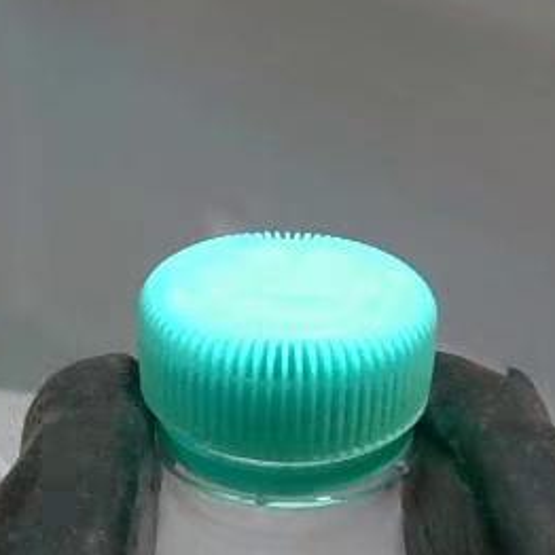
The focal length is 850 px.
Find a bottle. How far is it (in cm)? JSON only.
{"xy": [284, 524], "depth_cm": 8.3}
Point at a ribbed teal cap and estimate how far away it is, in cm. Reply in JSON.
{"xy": [289, 344], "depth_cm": 7.3}
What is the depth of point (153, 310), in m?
0.082
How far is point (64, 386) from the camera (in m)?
0.085
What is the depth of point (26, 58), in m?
0.292
